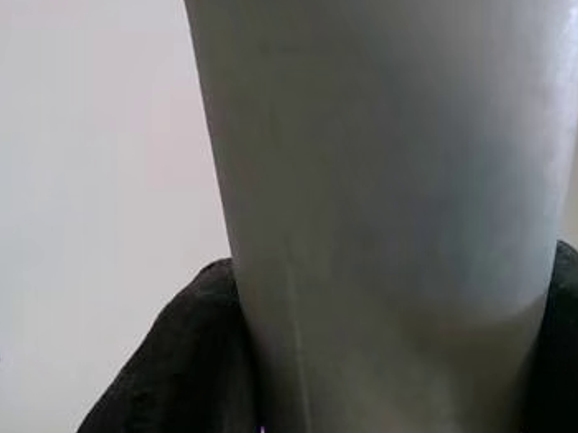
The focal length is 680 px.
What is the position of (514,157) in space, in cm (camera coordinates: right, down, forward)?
(2.1, -0.5, 6.1)

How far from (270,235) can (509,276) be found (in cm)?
2.5

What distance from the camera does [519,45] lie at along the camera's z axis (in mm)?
57

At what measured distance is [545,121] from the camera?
61 mm

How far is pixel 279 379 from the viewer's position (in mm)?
81

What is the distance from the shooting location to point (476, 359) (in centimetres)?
7.2

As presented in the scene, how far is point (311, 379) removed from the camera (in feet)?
0.252

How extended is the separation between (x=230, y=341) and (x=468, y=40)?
4.3cm

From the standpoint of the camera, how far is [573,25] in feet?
0.193

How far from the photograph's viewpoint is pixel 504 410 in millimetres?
79

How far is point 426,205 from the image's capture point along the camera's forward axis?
2.43 inches

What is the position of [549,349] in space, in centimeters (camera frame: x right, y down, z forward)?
(3.0, 1.5, 7.6)

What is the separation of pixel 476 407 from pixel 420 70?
0.134 feet

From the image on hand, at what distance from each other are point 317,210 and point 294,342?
18mm

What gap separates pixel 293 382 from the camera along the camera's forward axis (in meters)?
0.079

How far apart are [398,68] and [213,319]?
3.9 cm

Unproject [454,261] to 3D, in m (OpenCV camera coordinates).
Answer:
(0.016, 0.004, 0.065)

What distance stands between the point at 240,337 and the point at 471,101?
0.133 ft
